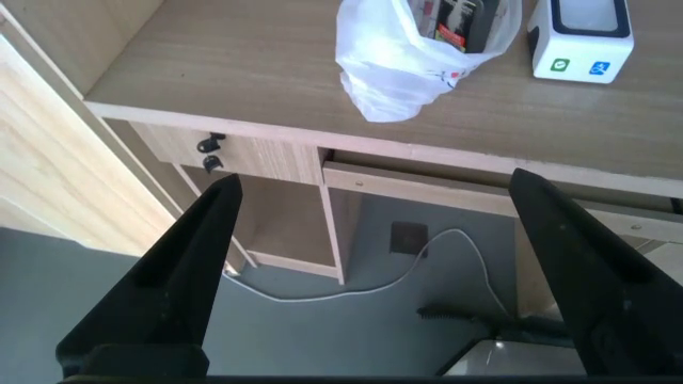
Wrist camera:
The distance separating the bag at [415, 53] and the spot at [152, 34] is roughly 44.0 centimeters.
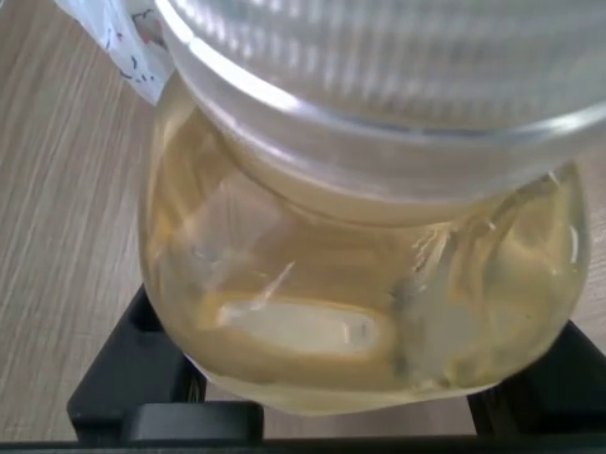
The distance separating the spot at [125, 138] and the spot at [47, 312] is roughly 13.1 centimeters.
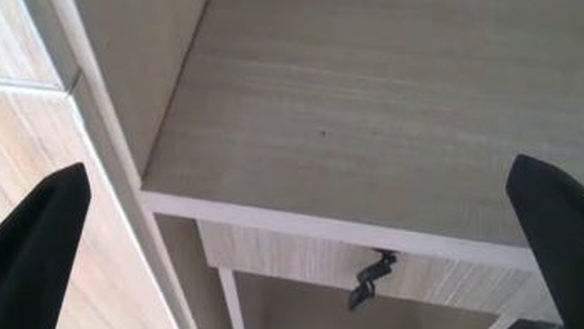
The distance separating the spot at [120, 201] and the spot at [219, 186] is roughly 6.9 centimeters.
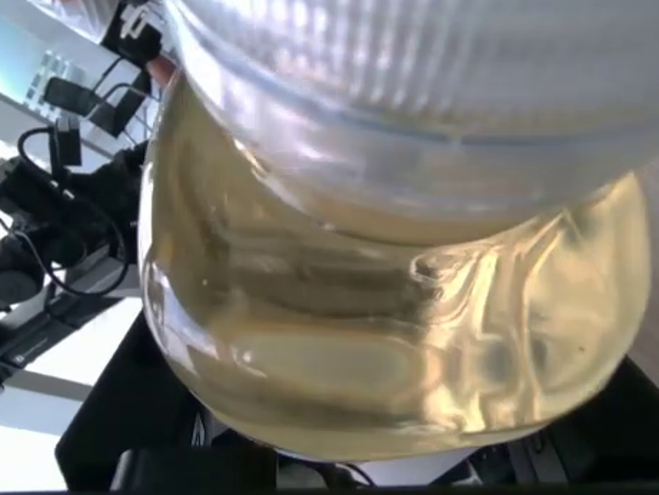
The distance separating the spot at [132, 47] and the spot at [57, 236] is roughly 339.6 centimeters.
